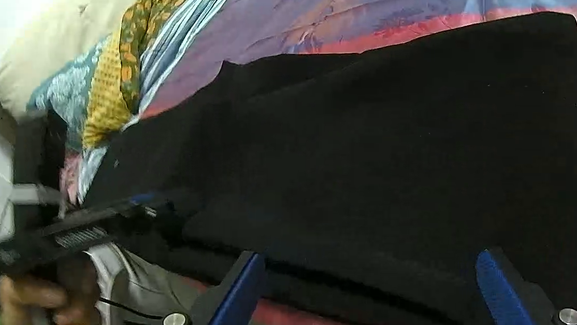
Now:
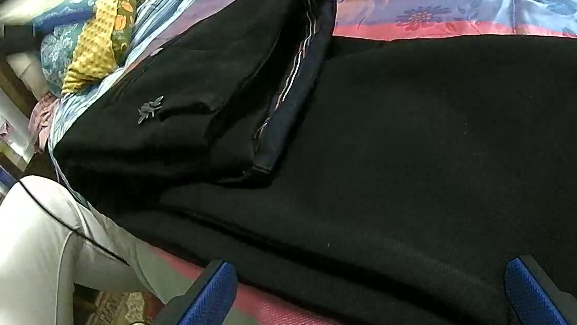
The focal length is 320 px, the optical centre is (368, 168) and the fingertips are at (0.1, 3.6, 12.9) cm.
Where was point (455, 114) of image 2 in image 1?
[423, 114]
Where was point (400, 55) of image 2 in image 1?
[373, 64]
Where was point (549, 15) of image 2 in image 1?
out of view
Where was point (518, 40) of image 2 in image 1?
[479, 27]
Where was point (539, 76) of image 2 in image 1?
[503, 60]
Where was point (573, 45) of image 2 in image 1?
[530, 22]
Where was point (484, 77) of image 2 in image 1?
[451, 71]
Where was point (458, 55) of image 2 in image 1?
[422, 54]
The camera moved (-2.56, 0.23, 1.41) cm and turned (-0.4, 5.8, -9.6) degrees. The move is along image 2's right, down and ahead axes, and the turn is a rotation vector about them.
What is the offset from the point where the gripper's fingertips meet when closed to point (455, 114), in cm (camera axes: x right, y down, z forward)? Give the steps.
Same point in image 1: (423, 114)
Lens distortion: small
With the camera's turn undone = (423, 114) rotated by (0.4, -5.8, 9.6) degrees = (399, 120)
Parallax in x = 399 - 455 = -56 px
Pixels from centre = 399 - 368 = 31 px
Depth = (focal length × move right - pixels from centre × move ahead) / parallax = (320 × (-2.56) - 31 × 1.41) / (-56) = (-819.2 - 43.71) / (-56) = -862.91 / (-56) = 15.4 cm
Right of the camera ≈ 4.3 cm
Down from the camera ≈ -2.7 cm
From the fingertips = (right, down, depth) - fingertips = (4.3, -2.7, 15.4) - (0.1, 3.6, 12.9) = (4.2, -6.3, 2.5) cm
Between the fingers? no
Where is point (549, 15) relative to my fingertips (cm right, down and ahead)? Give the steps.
Same point in image 1: out of view, so can't triangulate
Depth by eye ≈ 21.3 cm
Right of the camera ≈ 15.1 cm
Down from the camera ≈ -12.8 cm
From the fingertips = (right, down, depth) - fingertips = (15.1, -12.8, 21.3) - (0.1, 3.6, 12.9) = (15.0, -16.4, 8.4) cm
Between the fingers? no
